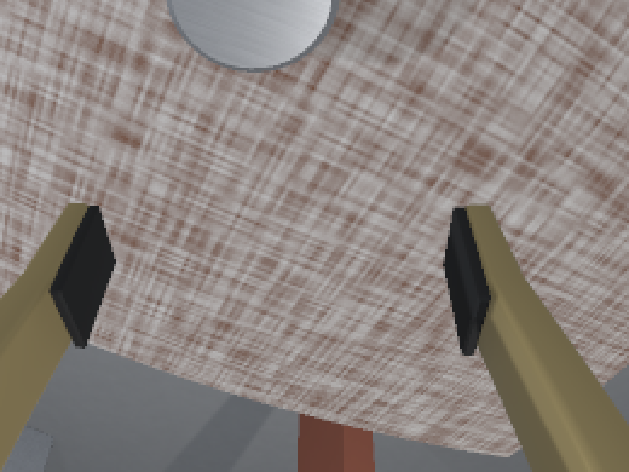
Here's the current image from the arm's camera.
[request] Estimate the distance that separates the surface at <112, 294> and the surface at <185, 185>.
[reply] 130 mm
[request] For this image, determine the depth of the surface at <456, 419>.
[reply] 547 mm
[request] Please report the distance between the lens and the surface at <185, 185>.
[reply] 363 mm
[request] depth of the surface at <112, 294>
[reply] 433 mm
